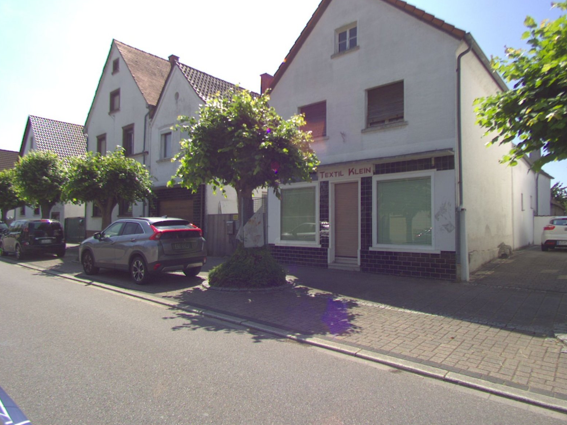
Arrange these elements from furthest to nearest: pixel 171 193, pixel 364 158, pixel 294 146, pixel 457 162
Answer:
pixel 171 193 → pixel 364 158 → pixel 457 162 → pixel 294 146

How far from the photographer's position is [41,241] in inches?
581

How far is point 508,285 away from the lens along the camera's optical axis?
27.4 ft

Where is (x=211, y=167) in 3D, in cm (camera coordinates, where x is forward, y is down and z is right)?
(876, -106, -175)

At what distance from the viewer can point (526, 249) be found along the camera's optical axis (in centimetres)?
1532

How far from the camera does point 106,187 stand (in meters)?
13.2

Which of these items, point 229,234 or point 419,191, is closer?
point 419,191

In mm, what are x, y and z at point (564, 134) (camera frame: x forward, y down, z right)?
(4946, -1026, 3810)

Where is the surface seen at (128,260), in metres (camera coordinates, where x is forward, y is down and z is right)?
(9.24, 1.19, -3.97)

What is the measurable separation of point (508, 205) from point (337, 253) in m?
7.44

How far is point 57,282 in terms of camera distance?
9.58 metres

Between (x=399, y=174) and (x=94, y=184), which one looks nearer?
(x=399, y=174)

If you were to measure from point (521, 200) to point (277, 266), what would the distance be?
13.1m

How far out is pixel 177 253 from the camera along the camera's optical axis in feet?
29.5

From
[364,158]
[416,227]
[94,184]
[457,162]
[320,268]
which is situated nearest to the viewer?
[457,162]

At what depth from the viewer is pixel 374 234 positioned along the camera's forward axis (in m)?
10.3

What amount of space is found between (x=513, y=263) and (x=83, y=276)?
491 inches

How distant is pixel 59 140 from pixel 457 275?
111 ft

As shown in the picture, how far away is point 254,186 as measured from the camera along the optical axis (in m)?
8.41

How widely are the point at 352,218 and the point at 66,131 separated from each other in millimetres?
31938

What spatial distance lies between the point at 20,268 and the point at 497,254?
53.1 feet

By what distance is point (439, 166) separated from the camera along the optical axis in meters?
9.28

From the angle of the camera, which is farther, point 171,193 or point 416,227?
point 171,193
